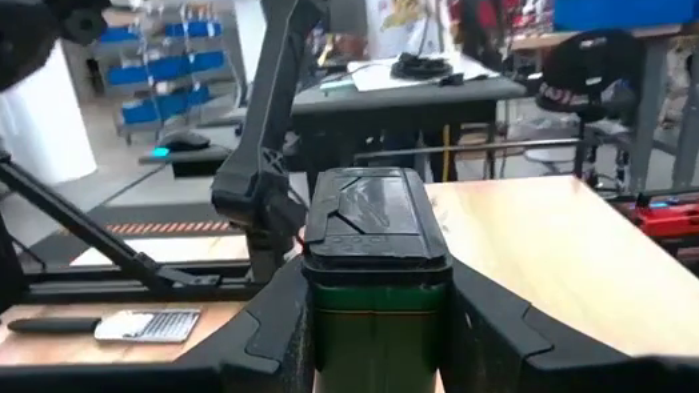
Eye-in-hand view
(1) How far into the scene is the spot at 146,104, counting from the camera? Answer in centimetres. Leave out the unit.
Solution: 497
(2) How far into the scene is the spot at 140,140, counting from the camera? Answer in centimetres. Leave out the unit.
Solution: 534
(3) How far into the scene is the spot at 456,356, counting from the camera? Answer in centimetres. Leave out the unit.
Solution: 8
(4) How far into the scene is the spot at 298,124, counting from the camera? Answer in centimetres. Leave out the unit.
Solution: 84
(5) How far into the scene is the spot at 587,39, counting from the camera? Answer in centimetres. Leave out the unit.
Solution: 219
